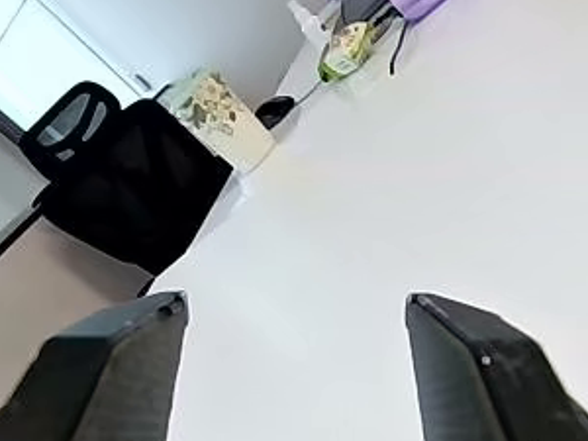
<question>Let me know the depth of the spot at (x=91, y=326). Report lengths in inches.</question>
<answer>around 3.1 in</answer>
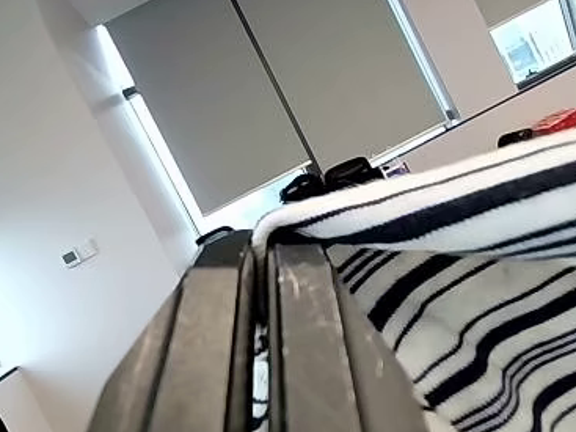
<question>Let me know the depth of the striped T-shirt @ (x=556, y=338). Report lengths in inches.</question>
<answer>around 4.4 in</answer>
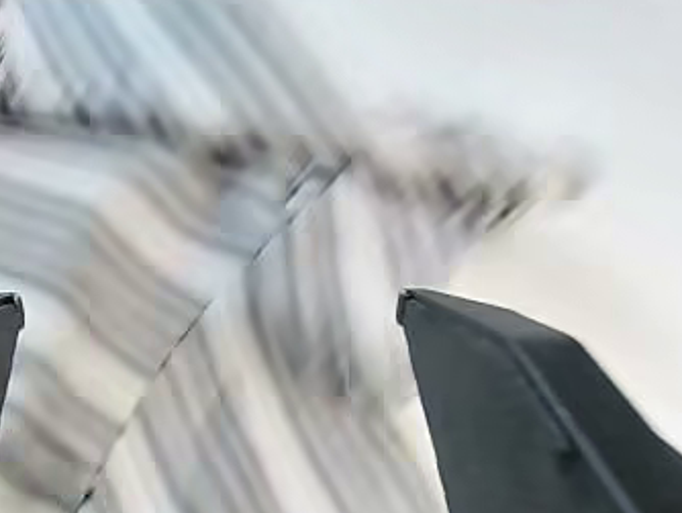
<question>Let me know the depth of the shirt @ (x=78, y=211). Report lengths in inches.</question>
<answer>around 8.0 in</answer>
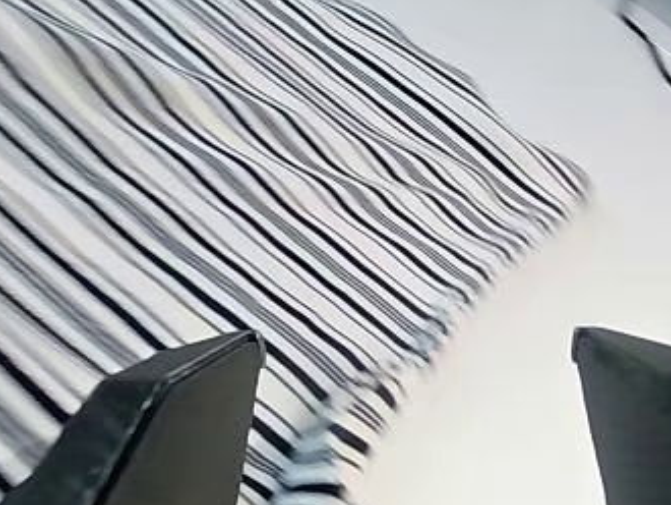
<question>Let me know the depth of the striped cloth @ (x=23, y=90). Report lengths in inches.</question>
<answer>around 9.2 in</answer>
